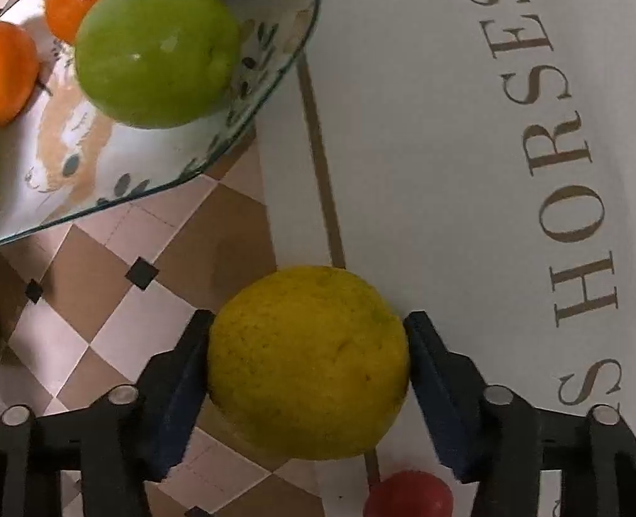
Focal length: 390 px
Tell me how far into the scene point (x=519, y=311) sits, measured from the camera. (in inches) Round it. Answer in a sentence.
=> From where the picture was taken, point (x=519, y=311) is about 5 inches away.
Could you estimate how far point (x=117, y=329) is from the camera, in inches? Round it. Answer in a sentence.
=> The depth of point (x=117, y=329) is 6 inches.
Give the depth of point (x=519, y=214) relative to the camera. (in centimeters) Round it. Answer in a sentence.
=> The estimated depth of point (x=519, y=214) from the camera is 12 centimeters.
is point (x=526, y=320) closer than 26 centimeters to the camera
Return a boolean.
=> true
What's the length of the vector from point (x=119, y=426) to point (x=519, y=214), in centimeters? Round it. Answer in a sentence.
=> Point (x=119, y=426) and point (x=519, y=214) are 13 centimeters apart.
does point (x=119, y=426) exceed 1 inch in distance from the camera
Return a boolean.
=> true
